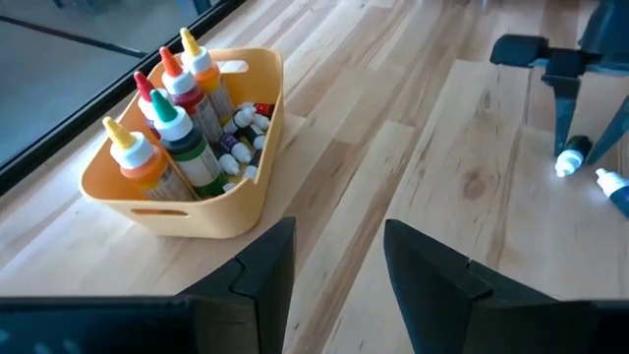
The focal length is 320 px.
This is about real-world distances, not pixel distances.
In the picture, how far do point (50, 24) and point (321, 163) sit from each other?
12.241 ft

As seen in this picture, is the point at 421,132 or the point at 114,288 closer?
the point at 114,288

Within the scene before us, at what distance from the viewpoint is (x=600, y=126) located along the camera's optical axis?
33.2 centimetres

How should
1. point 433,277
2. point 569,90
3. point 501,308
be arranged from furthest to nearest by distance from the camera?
point 569,90 > point 433,277 > point 501,308

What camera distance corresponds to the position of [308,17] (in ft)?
1.778

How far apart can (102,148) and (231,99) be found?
15.0cm

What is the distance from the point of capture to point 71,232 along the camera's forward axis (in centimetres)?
32.4

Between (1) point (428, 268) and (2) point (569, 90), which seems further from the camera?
(2) point (569, 90)

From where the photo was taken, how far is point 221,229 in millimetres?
272

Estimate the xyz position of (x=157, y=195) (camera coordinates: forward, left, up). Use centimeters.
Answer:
(27.2, 13.7, -1.2)

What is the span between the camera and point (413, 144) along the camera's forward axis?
1.136 ft

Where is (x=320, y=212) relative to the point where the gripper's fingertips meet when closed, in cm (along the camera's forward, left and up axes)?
(19.8, 0.6, -1.2)

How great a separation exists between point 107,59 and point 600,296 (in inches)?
115.43

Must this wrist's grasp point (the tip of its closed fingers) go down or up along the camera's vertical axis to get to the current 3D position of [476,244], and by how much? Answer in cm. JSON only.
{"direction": "down", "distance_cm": 3.5}

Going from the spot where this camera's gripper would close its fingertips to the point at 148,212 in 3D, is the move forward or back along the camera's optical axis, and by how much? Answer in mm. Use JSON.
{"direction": "forward", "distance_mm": 144}

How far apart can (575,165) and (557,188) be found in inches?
1.00

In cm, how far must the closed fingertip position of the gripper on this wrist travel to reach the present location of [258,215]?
20.1

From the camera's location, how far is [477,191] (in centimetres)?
30.2

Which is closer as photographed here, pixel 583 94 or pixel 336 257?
pixel 336 257

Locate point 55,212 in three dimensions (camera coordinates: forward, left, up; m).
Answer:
(0.341, 0.283, -0.035)

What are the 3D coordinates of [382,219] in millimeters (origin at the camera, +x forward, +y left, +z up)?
(295, -61, -36)

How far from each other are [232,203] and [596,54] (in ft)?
1.078

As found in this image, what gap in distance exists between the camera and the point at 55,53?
248.9cm

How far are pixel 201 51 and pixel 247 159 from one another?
117 millimetres

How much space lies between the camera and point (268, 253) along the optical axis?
78 millimetres

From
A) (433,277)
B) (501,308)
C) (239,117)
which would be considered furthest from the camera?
(239,117)

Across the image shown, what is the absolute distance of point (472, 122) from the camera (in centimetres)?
35.5
